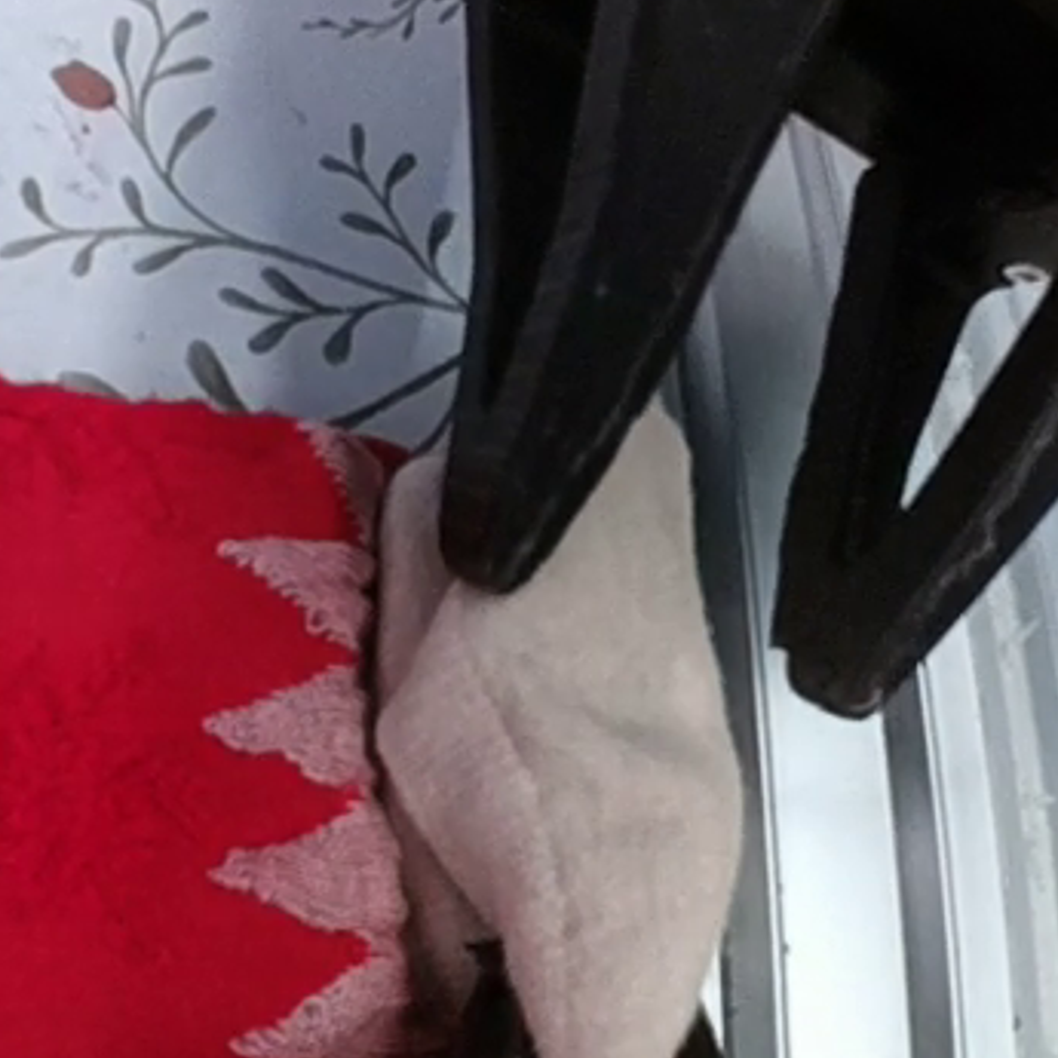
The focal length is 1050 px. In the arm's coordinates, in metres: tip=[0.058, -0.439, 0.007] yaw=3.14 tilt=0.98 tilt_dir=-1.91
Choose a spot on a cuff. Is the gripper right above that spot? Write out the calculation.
Cuff: pixel (562, 768)
Going straight down, the gripper lands at: (543, 1001)
Gap right in the picture ≈ -0.011 m
Gap up in the picture ≈ 0.020 m
Picture right, in the arm's axes = (cos(yaw), sin(yaw)) = (cos(3.14), sin(3.14)) = (-1.000, 0.002)
Picture up, in the arm's axes = (-sin(yaw), cos(yaw)) = (-0.002, -1.000)
Move = gap right · picture right + gap up · picture up = -0.011 · (-1.000, 0.002) + 0.020 · (-0.002, -1.000) = (0.011, -0.020) m
New position = tip + move = (0.058, -0.439) + (0.011, -0.020) = (0.069, -0.459) m
Distance to move = √(0.011² + (-0.020)²) = 0.023 m
Lined up (within 0.02 m)? 0.023 ≥ 0.02, so no
